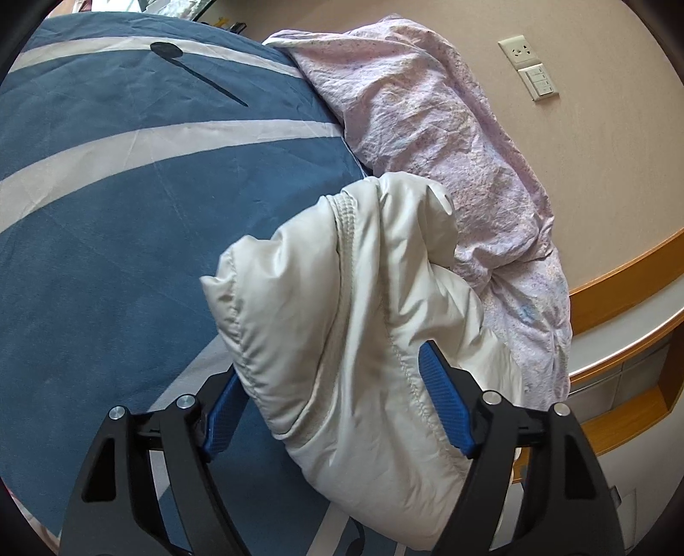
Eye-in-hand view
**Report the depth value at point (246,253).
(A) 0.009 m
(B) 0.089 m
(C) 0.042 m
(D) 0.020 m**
B

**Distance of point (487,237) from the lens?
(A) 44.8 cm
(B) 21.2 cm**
A

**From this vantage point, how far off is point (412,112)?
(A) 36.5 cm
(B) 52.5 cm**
A

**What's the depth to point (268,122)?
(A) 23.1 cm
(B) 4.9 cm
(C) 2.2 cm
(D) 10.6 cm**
A

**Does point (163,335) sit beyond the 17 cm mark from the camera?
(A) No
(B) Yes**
A

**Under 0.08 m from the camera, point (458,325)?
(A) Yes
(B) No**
B

